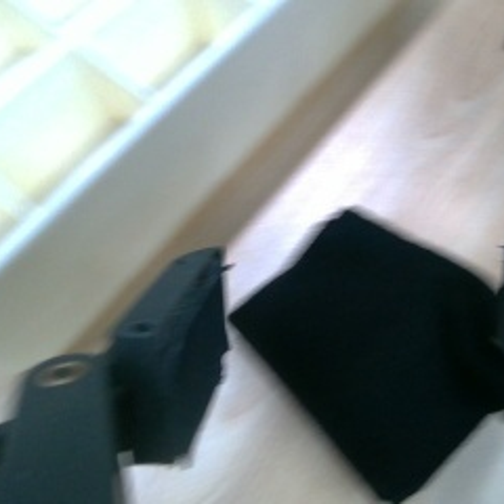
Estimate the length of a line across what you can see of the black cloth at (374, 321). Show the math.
Real span ≈ 9.7 cm
Opposite edges: (310, 246), (467, 432)
Span in the image = sqrt((467 - 310)^2 + (432 - 246)^2) = 243 px
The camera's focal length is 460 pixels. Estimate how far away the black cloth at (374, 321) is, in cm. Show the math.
Depth = focal length * real span / span in the image = 460 * 9.7 / 243 = 18.4 cm
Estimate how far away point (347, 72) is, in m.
0.229
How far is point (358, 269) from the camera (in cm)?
19.4
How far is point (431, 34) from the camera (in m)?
0.239
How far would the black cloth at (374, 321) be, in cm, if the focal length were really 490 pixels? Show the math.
Depth = focal length * real span / span in the image = 490 * 9.7 / 243 = 19.6 cm
